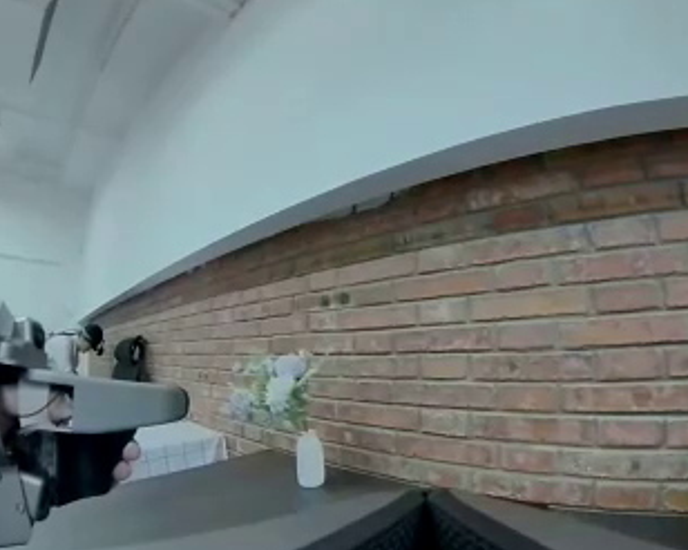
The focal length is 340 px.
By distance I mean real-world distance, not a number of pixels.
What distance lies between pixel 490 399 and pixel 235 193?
94.4 cm

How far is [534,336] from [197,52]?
2.31m

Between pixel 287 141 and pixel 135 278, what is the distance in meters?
1.38

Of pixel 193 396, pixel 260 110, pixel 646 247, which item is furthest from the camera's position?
pixel 193 396

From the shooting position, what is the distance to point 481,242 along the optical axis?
2.094 ft

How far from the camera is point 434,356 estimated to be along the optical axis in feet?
2.19

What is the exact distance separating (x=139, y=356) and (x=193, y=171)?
1.21 meters

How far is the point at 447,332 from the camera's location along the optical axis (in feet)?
2.15

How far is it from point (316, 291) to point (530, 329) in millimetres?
586

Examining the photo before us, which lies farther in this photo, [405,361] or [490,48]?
[405,361]

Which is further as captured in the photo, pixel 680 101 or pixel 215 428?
pixel 215 428

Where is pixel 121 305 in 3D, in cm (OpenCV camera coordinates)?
(-178.1, 19.0, 258.4)

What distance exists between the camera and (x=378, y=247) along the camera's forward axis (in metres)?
0.82

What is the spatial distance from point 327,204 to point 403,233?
0.672ft

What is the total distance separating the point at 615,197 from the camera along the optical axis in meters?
0.47

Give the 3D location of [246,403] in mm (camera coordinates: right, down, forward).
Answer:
(-199, 246, 644)

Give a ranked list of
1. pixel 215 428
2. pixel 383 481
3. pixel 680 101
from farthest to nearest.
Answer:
pixel 215 428
pixel 383 481
pixel 680 101

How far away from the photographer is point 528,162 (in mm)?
593

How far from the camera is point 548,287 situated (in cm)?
52.9

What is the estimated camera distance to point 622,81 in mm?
376

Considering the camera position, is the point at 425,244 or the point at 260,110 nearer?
the point at 425,244

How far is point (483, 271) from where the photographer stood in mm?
625

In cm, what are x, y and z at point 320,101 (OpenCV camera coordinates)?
(-7.3, -44.8, 86.4)
